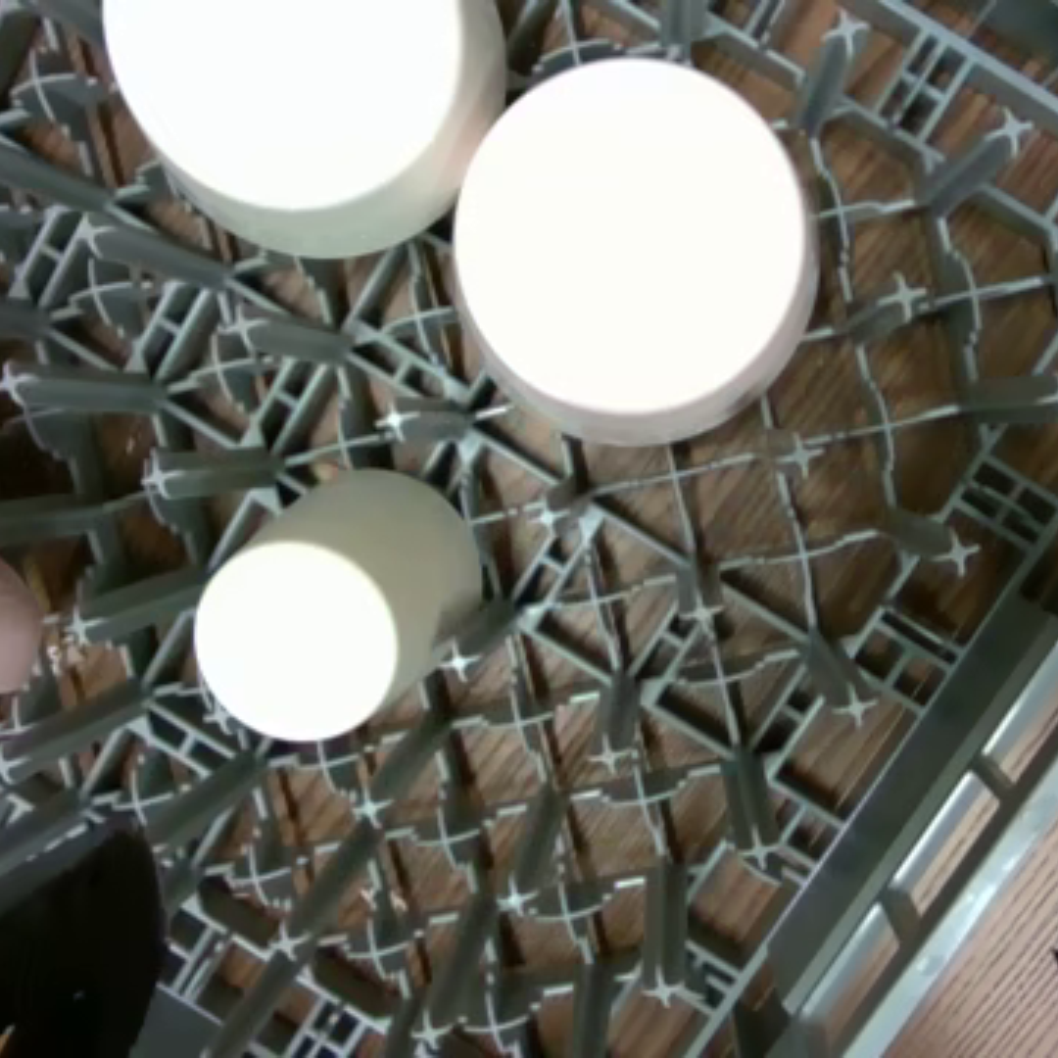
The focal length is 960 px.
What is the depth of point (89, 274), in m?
0.357
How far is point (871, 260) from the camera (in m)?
0.345
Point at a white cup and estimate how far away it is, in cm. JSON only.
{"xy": [336, 601], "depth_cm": 25.7}
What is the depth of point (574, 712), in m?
0.366
